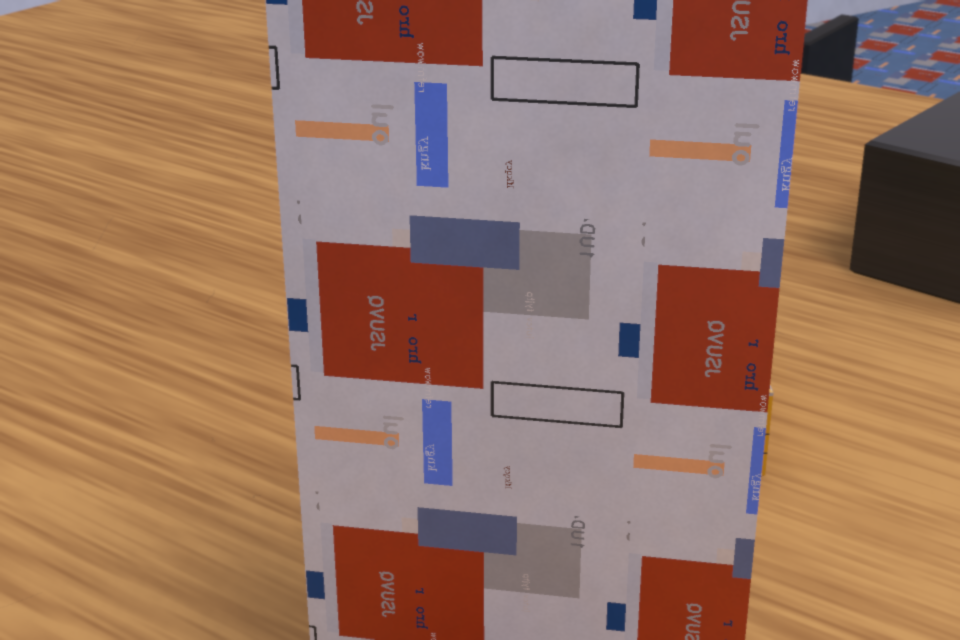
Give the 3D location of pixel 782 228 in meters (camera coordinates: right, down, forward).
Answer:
(0.049, -0.015, 0.233)

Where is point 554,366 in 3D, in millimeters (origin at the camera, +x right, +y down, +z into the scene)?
(13, 8, 252)

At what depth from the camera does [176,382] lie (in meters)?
0.459

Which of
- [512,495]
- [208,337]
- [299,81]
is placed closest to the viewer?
[299,81]

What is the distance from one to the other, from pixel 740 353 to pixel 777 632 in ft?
0.415

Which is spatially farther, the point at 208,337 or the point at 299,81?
the point at 208,337

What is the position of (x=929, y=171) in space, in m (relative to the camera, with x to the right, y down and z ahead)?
(0.155, -0.051, 0.497)

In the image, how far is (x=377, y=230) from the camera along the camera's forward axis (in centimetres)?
24.6

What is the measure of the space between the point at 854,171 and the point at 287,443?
315 millimetres

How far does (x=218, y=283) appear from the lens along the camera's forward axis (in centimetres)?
52.6

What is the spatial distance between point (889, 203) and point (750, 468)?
283mm

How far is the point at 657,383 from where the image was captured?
0.249m

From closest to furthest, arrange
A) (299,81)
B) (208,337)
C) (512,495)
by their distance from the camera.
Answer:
(299,81)
(512,495)
(208,337)

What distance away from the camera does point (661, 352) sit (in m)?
0.247

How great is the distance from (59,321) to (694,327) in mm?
313

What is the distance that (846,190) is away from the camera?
0.607 metres

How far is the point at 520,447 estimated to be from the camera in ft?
0.853

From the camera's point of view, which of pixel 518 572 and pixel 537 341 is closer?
pixel 537 341

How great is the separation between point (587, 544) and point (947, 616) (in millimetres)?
130

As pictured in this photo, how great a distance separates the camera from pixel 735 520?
25.9 cm

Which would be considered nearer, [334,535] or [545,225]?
[545,225]

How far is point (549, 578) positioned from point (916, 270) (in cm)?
28.8

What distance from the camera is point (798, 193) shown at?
0.604m
